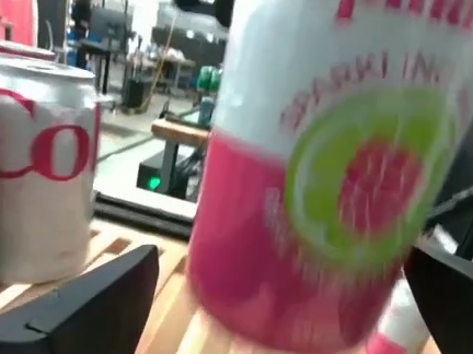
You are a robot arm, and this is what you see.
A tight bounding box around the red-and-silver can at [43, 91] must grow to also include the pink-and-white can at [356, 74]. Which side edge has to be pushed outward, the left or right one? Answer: Right.
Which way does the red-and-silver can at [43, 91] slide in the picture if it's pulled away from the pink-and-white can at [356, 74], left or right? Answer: Left.
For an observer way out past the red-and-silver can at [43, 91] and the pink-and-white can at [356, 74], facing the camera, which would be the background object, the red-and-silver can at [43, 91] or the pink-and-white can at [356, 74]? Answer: The pink-and-white can.
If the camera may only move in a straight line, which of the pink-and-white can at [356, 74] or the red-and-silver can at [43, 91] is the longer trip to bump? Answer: The red-and-silver can.
